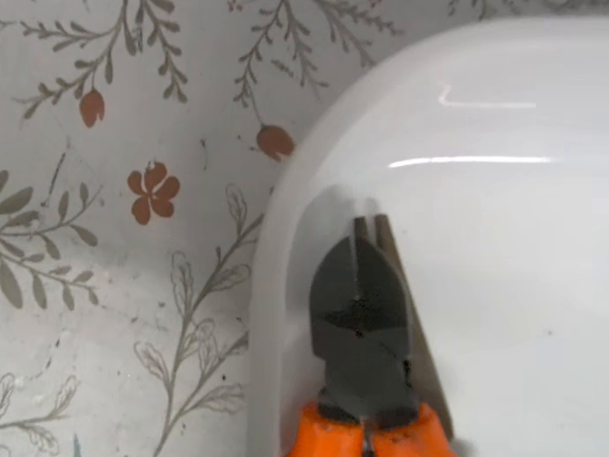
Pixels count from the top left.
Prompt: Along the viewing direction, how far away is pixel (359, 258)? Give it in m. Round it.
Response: Roughly 0.16 meters from the viewpoint.

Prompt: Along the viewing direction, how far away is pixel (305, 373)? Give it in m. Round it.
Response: Roughly 0.17 meters from the viewpoint.

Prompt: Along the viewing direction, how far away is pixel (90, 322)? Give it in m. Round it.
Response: Roughly 0.17 meters from the viewpoint.

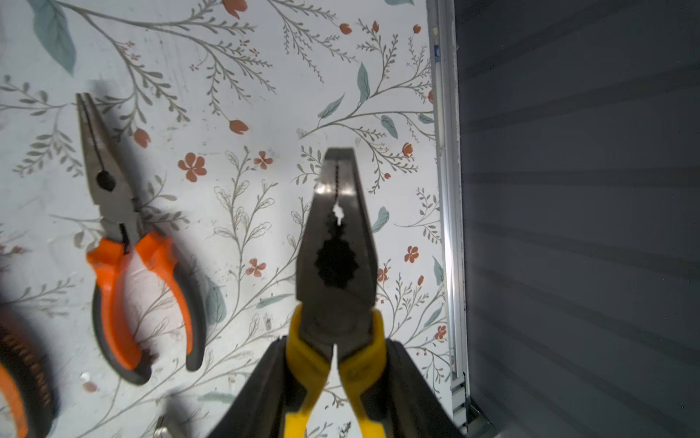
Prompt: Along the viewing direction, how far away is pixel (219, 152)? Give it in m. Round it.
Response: Roughly 0.17 meters from the viewpoint.

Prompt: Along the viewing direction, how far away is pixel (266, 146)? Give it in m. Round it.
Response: Roughly 0.18 meters from the viewpoint.

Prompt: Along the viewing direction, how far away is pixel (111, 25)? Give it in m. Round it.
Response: Roughly 0.14 meters from the viewpoint.

